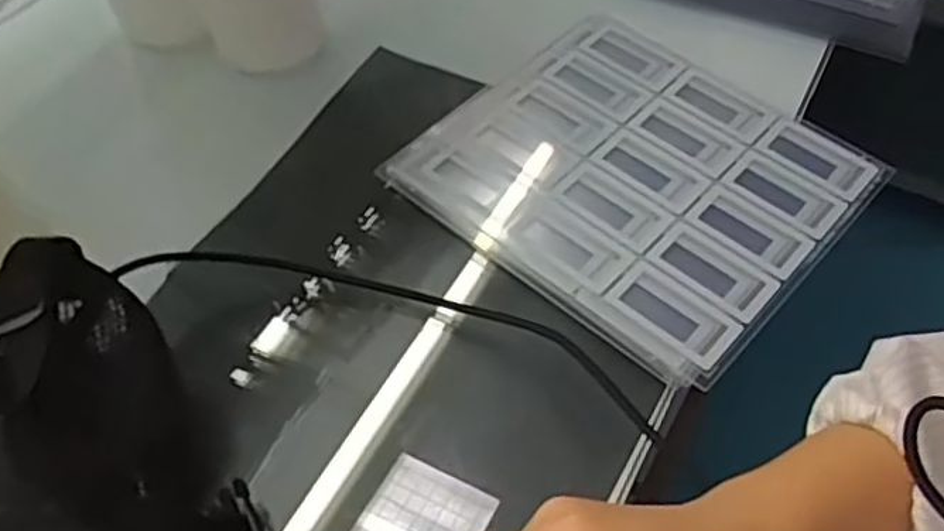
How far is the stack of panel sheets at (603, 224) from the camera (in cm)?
60.4
